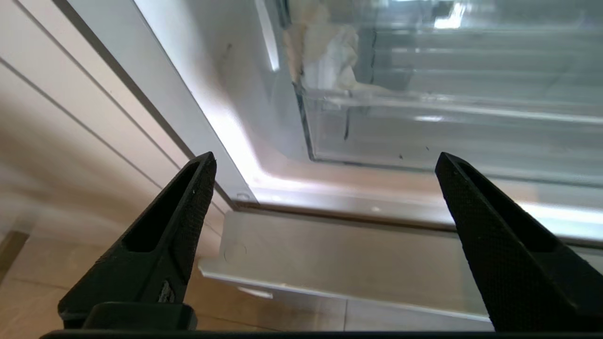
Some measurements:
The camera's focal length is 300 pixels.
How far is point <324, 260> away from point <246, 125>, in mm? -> 128 millimeters
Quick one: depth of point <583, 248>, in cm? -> 24.5 centimeters
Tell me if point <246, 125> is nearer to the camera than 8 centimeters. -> no
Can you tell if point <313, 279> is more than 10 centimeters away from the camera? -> yes
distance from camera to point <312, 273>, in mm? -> 246 millimeters
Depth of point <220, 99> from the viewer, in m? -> 0.172 meters
